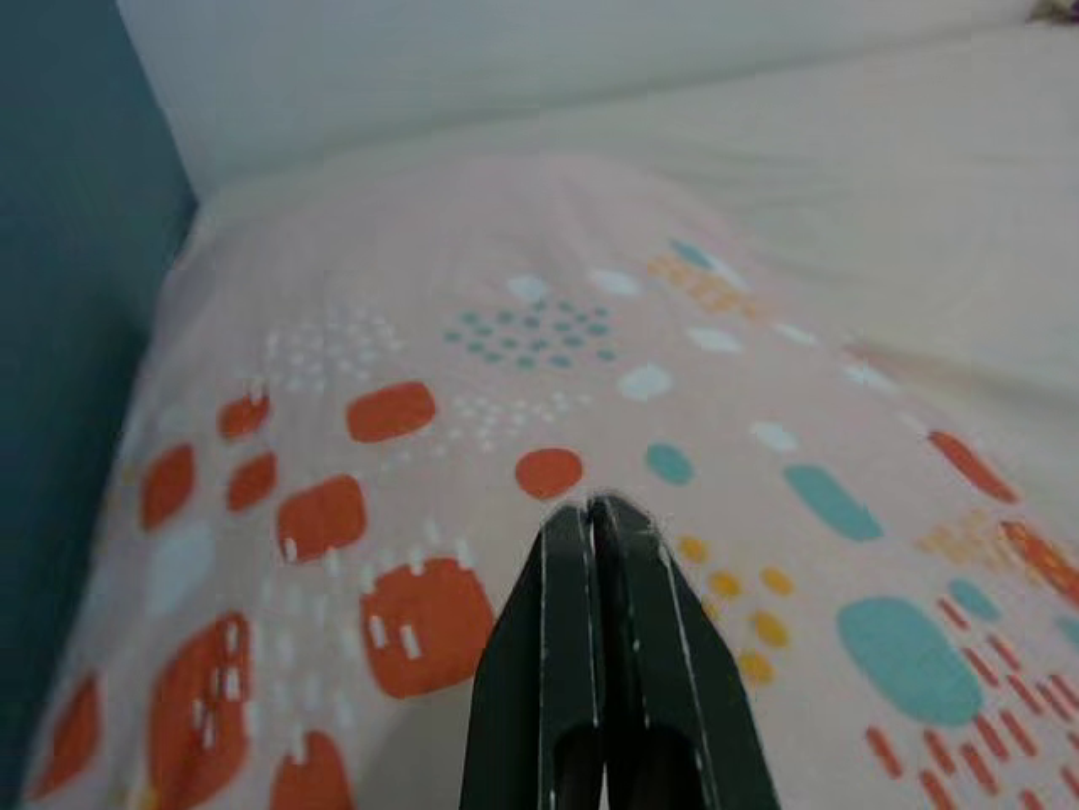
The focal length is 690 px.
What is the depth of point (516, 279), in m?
0.310
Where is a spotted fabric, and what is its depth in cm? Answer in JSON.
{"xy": [390, 422], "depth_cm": 23.3}
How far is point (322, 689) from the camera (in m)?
0.162
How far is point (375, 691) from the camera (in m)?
0.159
